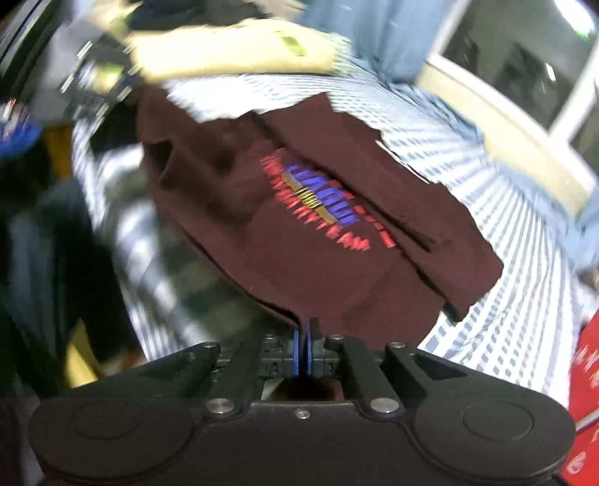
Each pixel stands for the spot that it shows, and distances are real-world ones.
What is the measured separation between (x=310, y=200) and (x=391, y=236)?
133 mm

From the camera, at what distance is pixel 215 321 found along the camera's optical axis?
26.2 centimetres

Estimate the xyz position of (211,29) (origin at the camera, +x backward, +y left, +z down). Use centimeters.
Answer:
(-64.2, 30.1, -74.1)

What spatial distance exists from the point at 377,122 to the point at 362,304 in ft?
2.19

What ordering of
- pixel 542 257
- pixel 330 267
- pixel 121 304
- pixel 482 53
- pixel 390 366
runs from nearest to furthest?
pixel 390 366 → pixel 330 267 → pixel 121 304 → pixel 542 257 → pixel 482 53

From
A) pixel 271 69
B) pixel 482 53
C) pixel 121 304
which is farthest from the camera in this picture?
pixel 482 53

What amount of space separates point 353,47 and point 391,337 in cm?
178.6

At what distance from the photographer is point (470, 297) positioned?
0.36 m

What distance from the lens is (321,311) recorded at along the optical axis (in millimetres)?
297

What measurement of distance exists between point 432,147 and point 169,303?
2.887ft

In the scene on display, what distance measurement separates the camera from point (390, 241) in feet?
1.32

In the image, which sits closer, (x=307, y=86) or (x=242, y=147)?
(x=242, y=147)

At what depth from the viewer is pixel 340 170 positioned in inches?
17.51

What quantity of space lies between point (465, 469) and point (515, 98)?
170.8 cm

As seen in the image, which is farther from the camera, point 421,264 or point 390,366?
point 421,264

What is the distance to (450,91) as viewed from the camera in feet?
3.78

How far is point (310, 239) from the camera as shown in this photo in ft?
1.18

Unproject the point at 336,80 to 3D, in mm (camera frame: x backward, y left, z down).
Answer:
(-993, -133, -743)

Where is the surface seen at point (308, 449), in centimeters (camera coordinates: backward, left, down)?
(-4.4, -0.1, 3.6)

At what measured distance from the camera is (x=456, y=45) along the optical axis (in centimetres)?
106.5

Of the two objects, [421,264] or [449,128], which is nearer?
[421,264]

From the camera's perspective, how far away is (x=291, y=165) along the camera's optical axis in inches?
17.25

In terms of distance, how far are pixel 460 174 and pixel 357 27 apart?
1288mm
